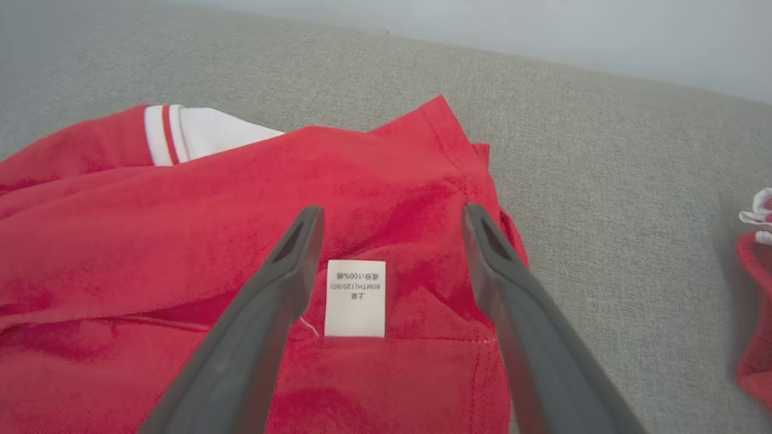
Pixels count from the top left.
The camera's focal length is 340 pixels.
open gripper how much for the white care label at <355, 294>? Probably around 26 mm.
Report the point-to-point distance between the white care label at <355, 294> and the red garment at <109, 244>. I get 110 mm.
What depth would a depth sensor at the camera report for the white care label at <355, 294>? 150 mm or so.
